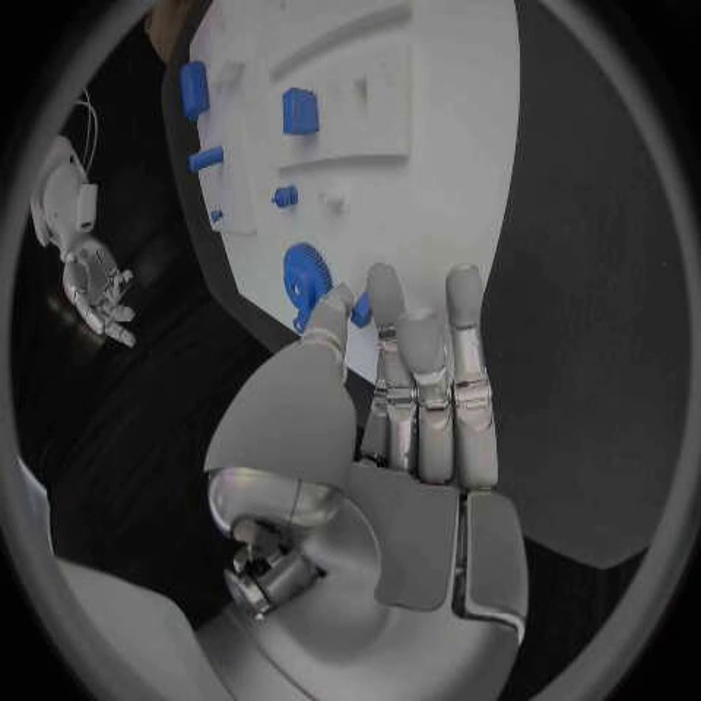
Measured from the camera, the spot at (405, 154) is 8 centimetres away.
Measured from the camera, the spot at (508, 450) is 14 centimetres away.
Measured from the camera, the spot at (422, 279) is 12 centimetres away.
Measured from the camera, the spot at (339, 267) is 15 centimetres away.
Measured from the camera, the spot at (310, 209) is 14 centimetres away.
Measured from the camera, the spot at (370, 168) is 10 centimetres away.
